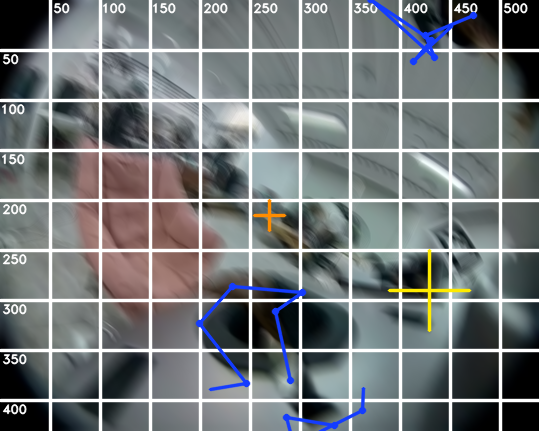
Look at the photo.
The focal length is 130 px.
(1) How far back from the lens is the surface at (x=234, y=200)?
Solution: Depth: 3.70m.
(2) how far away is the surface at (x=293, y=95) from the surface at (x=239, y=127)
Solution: That's roughly 3.43m.
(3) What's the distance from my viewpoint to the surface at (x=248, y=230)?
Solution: Maybe 2.75m.
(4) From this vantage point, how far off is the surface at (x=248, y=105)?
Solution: Roughly 2.56m.
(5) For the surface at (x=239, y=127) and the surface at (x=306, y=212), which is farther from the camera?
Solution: The surface at (x=239, y=127) is more distant.
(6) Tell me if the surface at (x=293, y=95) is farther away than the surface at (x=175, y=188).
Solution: Yes.
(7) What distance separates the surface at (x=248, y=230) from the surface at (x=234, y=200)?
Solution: Best guess: 1.34m.
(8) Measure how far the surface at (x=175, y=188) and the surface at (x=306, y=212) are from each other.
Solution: Approximately 2.52m.
